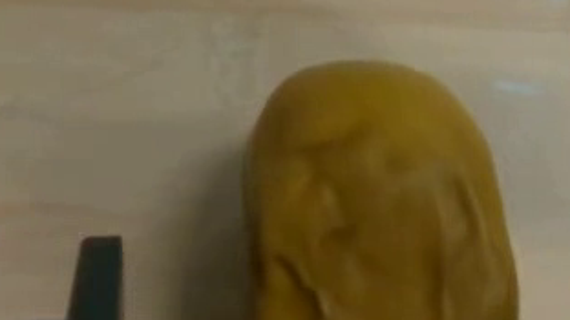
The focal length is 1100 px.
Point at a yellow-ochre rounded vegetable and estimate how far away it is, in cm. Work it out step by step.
Position in the image: (386, 280)
Opposite edges: (253, 258), (510, 248)
Size in the image = √((510 - 253)² + (258 - 248)²) = 257 px
Real size ≈ 4.6 cm
Distance from the camera = focal length × real size / size in the image = 1100 × 4.6 / 257 = 19.7 cm
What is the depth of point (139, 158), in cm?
25.7
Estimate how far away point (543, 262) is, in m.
0.24
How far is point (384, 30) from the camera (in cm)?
26.2
